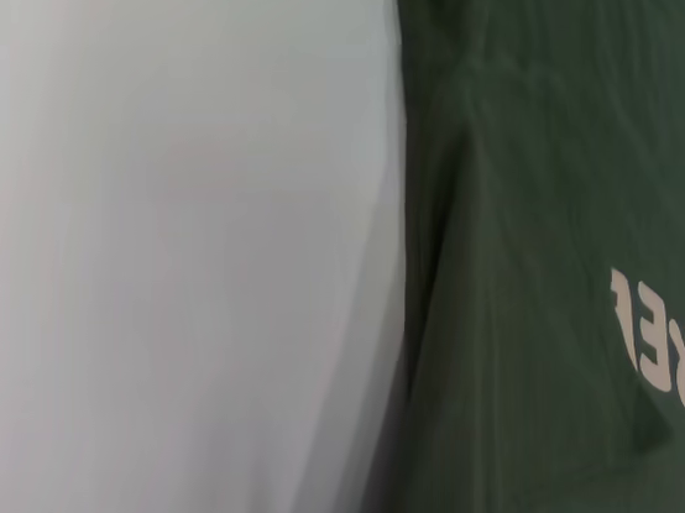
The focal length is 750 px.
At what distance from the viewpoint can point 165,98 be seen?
7.83 inches

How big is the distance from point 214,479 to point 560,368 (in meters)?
0.165

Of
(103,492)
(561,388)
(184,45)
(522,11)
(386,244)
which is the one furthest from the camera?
(522,11)

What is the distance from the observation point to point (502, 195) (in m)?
0.304

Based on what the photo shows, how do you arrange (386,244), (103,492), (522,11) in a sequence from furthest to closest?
(522,11) > (386,244) > (103,492)

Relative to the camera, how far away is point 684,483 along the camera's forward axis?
370 millimetres

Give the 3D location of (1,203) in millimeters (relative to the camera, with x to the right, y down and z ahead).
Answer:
(-73, -11, 161)

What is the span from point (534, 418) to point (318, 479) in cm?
10.4

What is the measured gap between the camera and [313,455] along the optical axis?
20.9 centimetres

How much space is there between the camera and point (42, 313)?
16.2 cm

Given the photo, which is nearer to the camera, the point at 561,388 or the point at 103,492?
the point at 103,492

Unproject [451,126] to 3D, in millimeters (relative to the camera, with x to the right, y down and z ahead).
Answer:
(41, -49, 288)

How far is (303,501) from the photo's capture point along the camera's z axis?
0.665ft

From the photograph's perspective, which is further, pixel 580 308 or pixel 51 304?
pixel 580 308

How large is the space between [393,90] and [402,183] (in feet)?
0.117

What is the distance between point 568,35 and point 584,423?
0.199m

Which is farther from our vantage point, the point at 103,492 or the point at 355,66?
the point at 355,66

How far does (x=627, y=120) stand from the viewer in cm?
42.1

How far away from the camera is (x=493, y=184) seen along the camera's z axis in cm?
30.1

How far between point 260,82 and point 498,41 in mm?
148

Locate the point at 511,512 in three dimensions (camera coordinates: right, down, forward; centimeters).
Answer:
(5.7, 8.7, 25.7)

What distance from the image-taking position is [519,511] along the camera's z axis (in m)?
0.261
